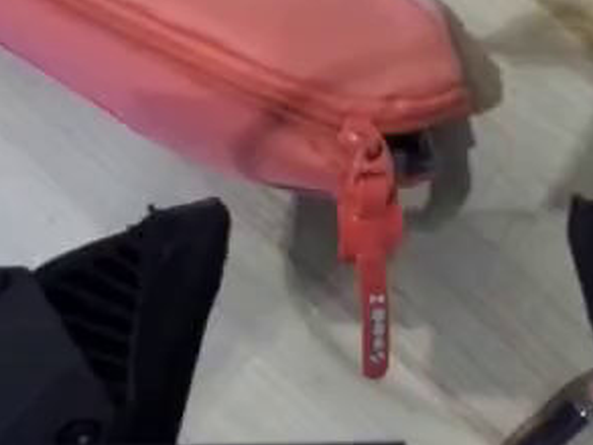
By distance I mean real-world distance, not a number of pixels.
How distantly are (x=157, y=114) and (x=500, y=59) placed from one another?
12.0 cm

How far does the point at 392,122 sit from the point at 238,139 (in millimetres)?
44

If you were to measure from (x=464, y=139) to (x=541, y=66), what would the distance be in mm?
38

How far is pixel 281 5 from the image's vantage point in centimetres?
21.3

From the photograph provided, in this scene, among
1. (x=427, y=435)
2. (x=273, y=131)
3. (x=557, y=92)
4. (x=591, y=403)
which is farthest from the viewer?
(x=427, y=435)

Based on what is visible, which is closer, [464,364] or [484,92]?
[484,92]

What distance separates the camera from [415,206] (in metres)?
0.278

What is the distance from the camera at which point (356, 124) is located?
19.6 cm

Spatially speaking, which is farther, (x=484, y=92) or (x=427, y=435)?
(x=427, y=435)

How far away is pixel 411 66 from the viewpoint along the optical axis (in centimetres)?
21.8

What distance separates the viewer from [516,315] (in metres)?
0.274

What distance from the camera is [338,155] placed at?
0.658 ft

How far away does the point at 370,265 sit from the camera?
205 millimetres

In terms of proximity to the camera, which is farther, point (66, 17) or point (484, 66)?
point (484, 66)

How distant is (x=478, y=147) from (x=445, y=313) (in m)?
0.066

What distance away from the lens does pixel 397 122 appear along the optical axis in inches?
8.10

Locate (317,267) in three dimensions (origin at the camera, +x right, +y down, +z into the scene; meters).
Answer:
(0.009, 0.017, 0.297)

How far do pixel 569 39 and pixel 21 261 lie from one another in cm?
24.7

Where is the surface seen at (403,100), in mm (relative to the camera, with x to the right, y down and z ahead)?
(30, -34, 206)

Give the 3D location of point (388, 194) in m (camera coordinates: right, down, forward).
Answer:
(0.025, -0.008, 0.198)

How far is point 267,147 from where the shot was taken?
0.688 feet

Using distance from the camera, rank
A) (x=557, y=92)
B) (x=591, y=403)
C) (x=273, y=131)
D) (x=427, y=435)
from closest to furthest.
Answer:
(x=273, y=131)
(x=557, y=92)
(x=591, y=403)
(x=427, y=435)

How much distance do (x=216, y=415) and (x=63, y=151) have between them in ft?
0.420
